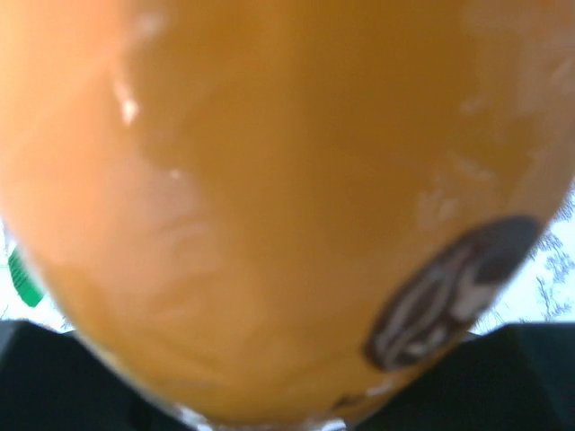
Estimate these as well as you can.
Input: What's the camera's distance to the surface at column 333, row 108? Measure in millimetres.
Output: about 32 mm
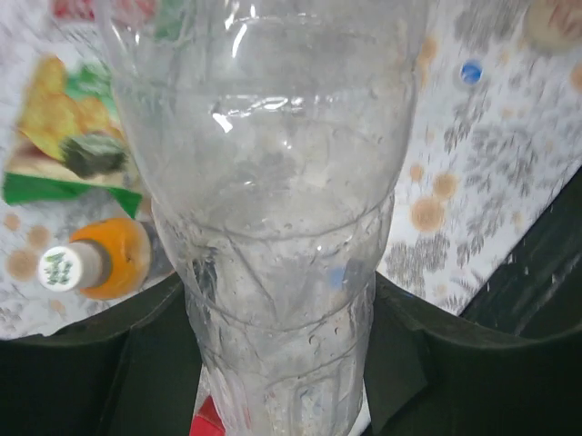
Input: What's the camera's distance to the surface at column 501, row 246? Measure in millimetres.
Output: about 438 mm
